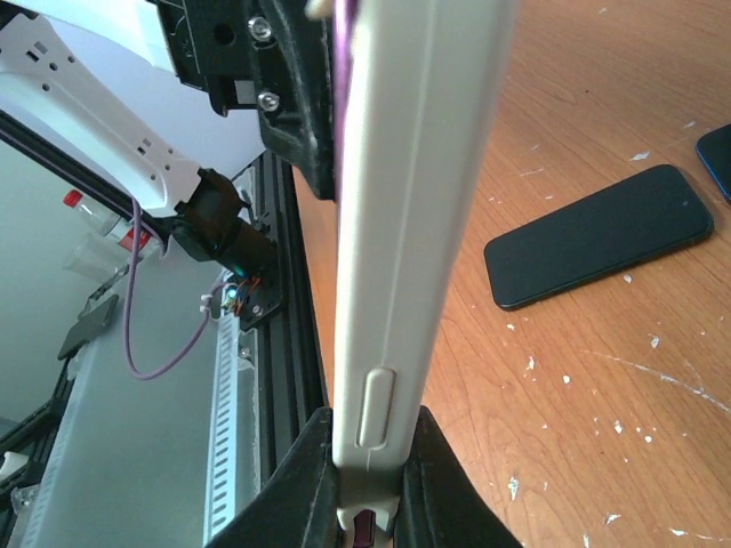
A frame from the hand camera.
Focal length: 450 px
Depth of the surface at (684, 56) from the viewer?
A) 365 mm B) 216 mm
A
What's the camera depth reading for the surface at (110, 31)?
A) 273 mm B) 458 mm
A
How do the surface at (521, 266) and the surface at (375, 410) compare, which is closer to the camera?
A) the surface at (375, 410) B) the surface at (521, 266)
A
